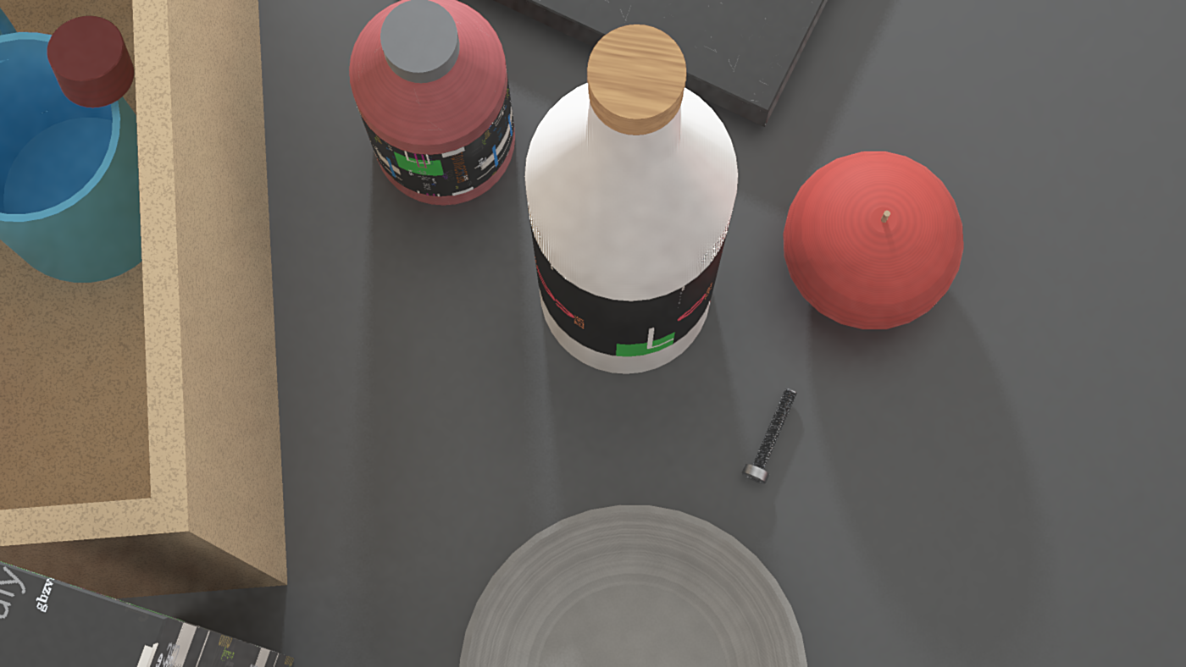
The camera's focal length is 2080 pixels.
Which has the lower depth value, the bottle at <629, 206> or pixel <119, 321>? bottle at <629, 206>
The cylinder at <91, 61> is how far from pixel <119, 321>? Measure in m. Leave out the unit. 0.153
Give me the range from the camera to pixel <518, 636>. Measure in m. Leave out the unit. 0.885
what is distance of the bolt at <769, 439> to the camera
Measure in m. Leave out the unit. 0.903
